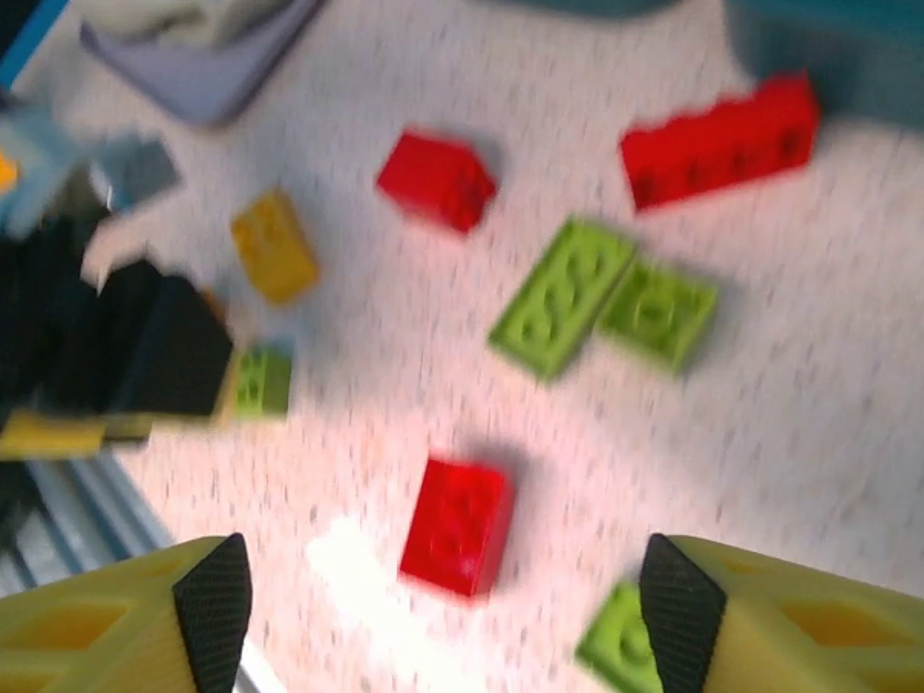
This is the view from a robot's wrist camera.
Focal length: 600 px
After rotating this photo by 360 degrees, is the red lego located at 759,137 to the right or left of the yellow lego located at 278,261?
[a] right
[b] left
a

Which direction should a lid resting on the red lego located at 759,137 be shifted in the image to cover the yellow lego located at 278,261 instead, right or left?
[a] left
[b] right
a

